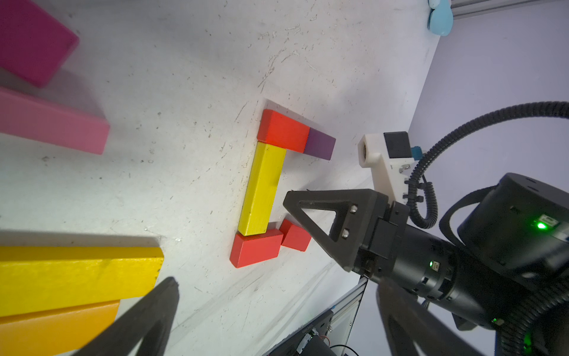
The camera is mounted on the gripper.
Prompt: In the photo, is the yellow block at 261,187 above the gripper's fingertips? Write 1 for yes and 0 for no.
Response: 1

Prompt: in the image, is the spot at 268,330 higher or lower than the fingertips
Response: lower

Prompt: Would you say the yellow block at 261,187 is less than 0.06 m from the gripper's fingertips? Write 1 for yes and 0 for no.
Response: 0

